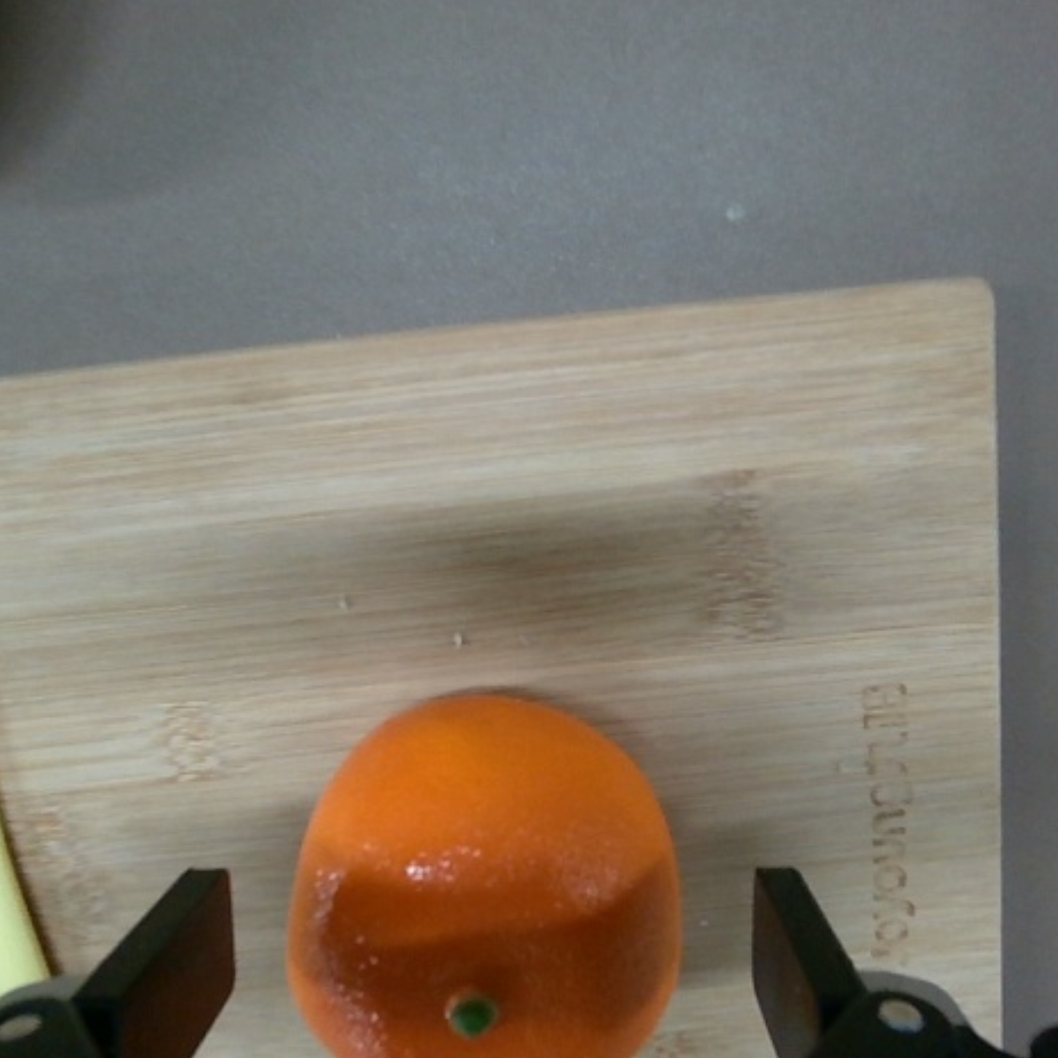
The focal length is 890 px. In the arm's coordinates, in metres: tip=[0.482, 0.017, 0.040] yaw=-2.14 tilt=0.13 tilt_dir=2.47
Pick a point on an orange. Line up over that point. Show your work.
Orange: at (485, 892)
Going straight down, the gripper lands at: (495, 888)
Error right in the image ~ 0.000 m
Error up in the image ~ 0.009 m
Image right, in the arm's axes = (cos(yaw), sin(yaw)) = (cos(-2.14), sin(-2.14)) = (-0.539, -0.842)
Image up, in the arm's axes = (-sin(yaw), cos(yaw)) = (0.842, -0.539)
Move = error right * image right + error up * image up = 0.000 * (-0.539, -0.842) + 0.009 * (0.842, -0.539) = (0.008, -0.005) m
New position = tip + move = (0.482, 0.017) + (0.008, -0.005) = (0.490, 0.012) m
Distance to move = sqrt(0.008**2 + (-0.005)**2) = 0.009 m
Already lined up (within 0.02 m)? 0.009 < 0.02, so yes
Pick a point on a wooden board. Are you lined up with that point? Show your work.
Wooden board: at (499, 522)
Going straight down, the gripper lands at: (495, 888)
Error right in the image ~ 0.001 m
Error up in the image ~ 0.062 m
Image right, in the arm's axes = (cos(yaw), sin(yaw)) = (cos(-2.14), sin(-2.14)) = (-0.539, -0.842)
Image up, in the arm's axes = (-sin(yaw), cos(yaw)) = (0.842, -0.539)
Move = error right * image right + error up * image up = 0.001 * (-0.539, -0.842) + 0.062 * (0.842, -0.539) = (0.052, -0.034) m
New position = tip + move = (0.482, 0.017) + (0.052, -0.034) = (0.534, -0.017) m
Distance to move = sqrt(0.052**2 + (-0.034)**2) = 0.062 m
Lined up (within 0.02 m)? 0.062 >= 0.02, so no
